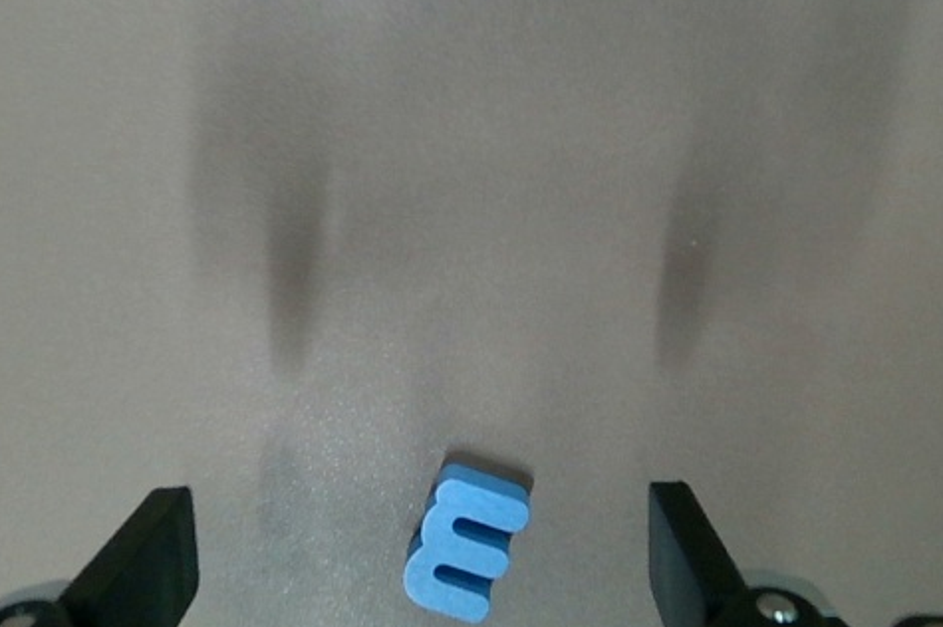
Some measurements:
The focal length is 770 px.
Input: How far does the small chunky blue toy letter sit from the gripper fingertips? I need it in cm. Return JSON.
Output: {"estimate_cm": 3.5}
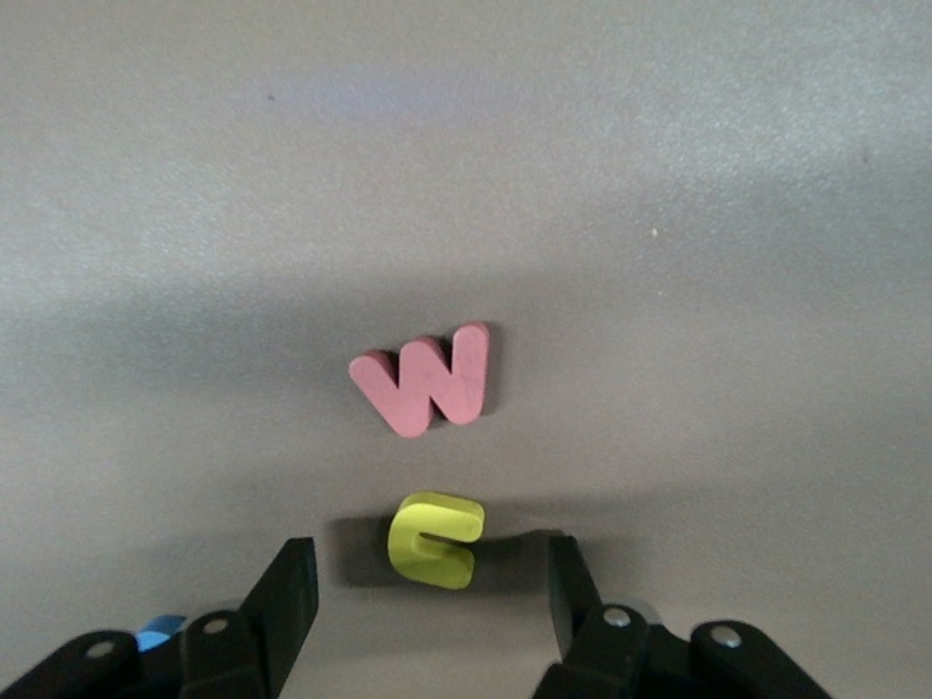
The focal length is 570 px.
Input: How far does the yellow letter sit from the gripper fingertips? I need it in cm. Return JSON.
Output: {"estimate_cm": 1.1}
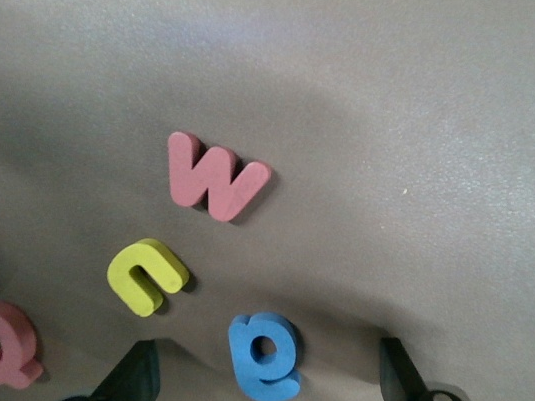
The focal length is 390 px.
Input: How far does the letter at (269, 378) sit from the gripper fingertips? I need it in cm. Return JSON.
Output: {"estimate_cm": 2.2}
